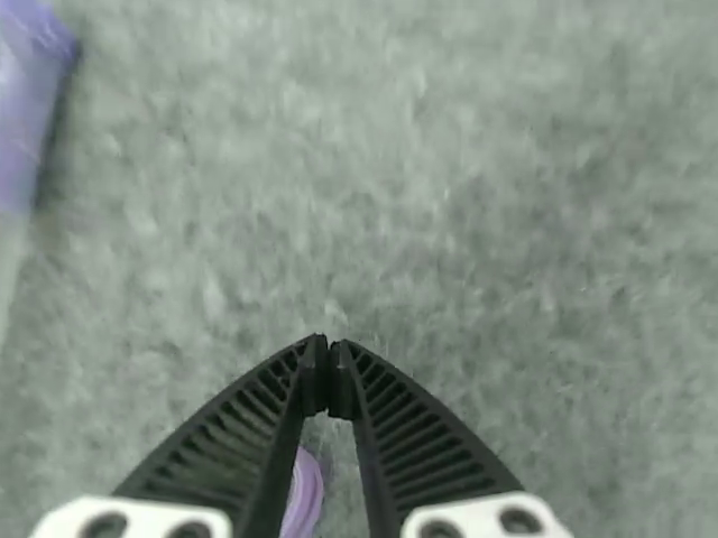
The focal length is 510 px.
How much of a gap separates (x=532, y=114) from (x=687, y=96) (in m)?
0.048

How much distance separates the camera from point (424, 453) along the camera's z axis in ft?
0.299

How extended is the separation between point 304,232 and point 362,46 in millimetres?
62

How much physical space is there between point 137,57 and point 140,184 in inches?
1.62

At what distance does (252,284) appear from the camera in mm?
151

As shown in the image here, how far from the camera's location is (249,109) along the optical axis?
158mm

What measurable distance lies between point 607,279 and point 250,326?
0.106m

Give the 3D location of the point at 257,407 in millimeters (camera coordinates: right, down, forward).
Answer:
(-19, 29, 102)

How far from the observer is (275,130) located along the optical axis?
0.157 m

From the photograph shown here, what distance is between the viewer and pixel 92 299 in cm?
15.2

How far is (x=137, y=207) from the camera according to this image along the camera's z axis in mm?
155

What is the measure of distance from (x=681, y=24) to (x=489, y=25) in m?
0.060

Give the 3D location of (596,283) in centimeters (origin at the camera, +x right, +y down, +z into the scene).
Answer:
(7.1, 0.5, 15.0)

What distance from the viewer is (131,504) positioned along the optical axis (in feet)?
0.243

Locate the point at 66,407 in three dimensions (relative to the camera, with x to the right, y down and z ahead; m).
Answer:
(-0.082, 0.041, 0.147)

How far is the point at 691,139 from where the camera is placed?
0.155m

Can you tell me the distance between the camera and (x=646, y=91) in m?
0.157

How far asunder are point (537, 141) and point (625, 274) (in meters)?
0.047
